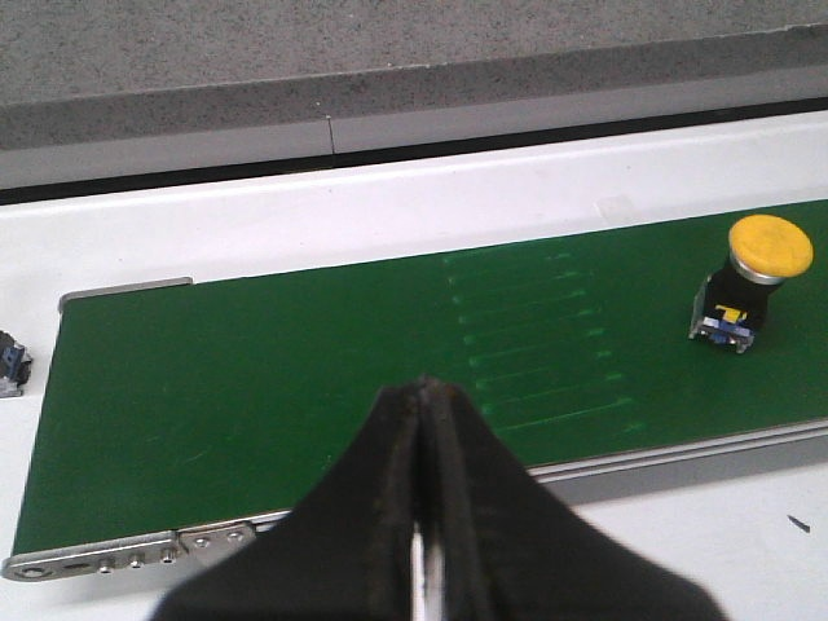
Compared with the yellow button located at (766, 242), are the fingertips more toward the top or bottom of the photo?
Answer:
bottom
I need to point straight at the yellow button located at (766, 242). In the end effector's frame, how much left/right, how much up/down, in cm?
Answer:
right by 18.4 cm; down by 2.4 cm
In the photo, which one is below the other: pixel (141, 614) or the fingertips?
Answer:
pixel (141, 614)
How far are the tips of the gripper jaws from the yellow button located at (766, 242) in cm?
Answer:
approximately 28.5 cm
